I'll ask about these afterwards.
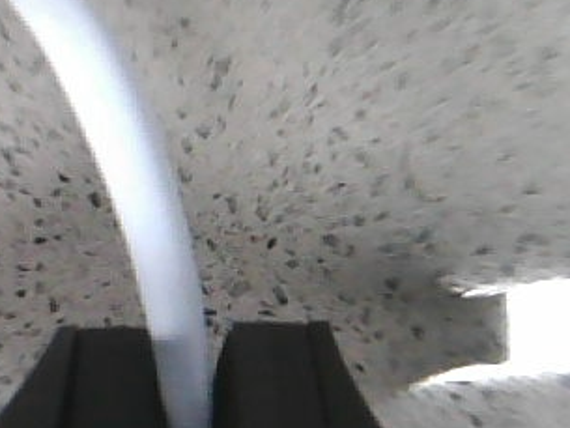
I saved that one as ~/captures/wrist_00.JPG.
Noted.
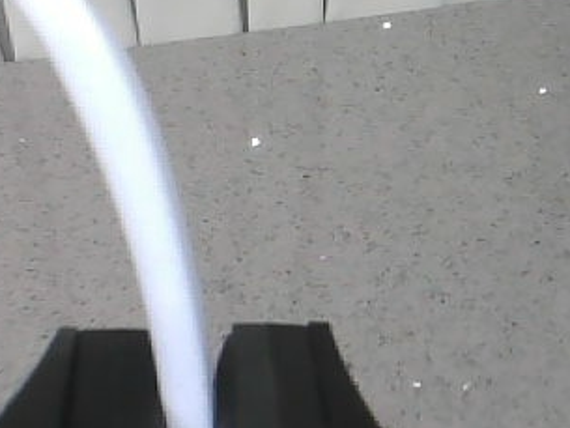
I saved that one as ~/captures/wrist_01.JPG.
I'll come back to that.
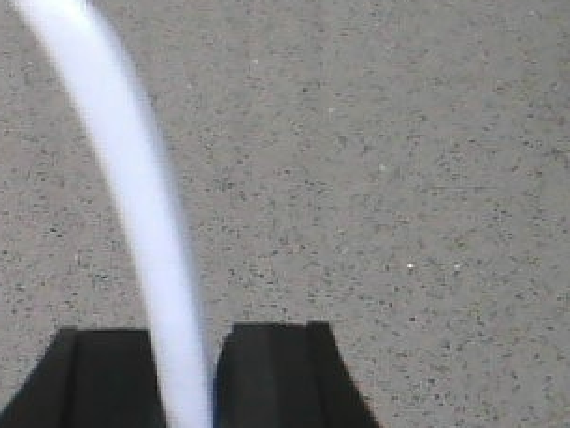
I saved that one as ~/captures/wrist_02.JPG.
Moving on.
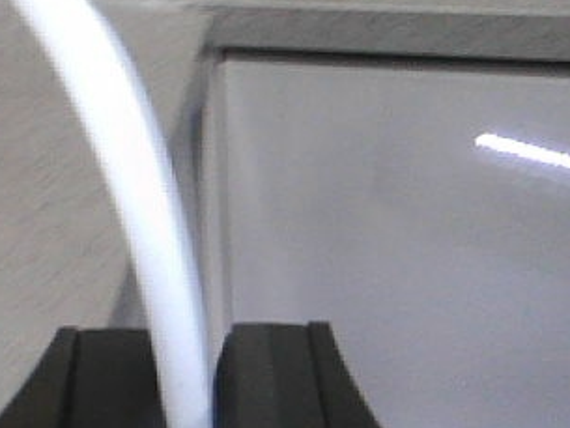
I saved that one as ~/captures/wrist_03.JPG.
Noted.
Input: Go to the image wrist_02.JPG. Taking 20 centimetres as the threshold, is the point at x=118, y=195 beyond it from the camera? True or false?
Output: False
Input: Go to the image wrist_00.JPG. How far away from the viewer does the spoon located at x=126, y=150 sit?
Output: 9.7 centimetres
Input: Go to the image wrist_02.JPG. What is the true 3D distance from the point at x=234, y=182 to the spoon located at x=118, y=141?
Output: 45.2 centimetres
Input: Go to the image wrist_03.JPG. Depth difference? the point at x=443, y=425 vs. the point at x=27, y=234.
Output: 48.6 centimetres
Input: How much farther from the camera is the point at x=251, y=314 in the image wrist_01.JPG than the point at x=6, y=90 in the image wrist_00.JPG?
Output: 33.5 centimetres
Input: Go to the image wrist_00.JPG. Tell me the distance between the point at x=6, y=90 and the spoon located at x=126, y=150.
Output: 8.5 centimetres
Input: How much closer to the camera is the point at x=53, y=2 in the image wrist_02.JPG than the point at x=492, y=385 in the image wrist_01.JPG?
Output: 39.3 centimetres
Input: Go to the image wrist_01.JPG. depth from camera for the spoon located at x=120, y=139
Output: 9.0 centimetres
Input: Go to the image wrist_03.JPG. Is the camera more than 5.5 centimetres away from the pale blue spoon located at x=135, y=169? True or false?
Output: True
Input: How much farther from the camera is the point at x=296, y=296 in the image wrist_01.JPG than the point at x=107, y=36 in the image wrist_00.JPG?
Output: 41.8 centimetres
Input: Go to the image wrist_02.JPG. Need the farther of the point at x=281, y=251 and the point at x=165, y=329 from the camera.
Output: The point at x=281, y=251
